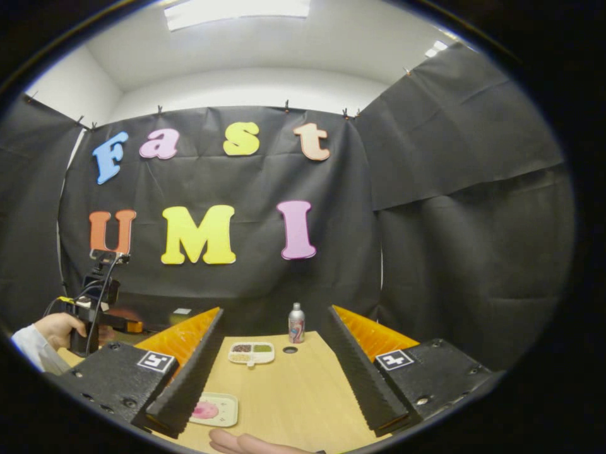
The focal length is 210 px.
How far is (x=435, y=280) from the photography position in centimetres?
65.6

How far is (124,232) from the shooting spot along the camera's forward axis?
2.200ft

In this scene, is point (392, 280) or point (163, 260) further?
point (392, 280)

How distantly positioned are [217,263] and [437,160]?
104.8 centimetres

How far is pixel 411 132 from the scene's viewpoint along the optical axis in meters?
0.74

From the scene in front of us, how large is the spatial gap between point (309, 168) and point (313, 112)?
0.49 metres

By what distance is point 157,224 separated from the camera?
0.74m

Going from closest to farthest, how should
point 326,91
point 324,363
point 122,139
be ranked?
point 324,363
point 122,139
point 326,91

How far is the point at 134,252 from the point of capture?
67.7 cm

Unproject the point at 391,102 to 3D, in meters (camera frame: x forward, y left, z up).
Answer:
(0.808, -0.505, 0.743)

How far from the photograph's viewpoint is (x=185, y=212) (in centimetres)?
79.8

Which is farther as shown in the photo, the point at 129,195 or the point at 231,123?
the point at 231,123

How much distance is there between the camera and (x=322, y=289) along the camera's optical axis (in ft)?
2.98

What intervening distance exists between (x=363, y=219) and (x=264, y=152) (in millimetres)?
638

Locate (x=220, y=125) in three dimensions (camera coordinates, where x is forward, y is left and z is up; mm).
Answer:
(916, 427, 645)

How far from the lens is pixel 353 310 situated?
924 mm

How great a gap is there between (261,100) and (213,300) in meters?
1.38

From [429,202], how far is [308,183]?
57.6 cm

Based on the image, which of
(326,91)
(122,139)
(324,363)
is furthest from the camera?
(326,91)

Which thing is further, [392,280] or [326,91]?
[326,91]

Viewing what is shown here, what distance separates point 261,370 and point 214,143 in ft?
3.72

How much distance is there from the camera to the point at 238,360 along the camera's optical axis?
0.50 meters

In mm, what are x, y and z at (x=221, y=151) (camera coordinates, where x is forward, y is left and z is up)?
(892, 396, 440)
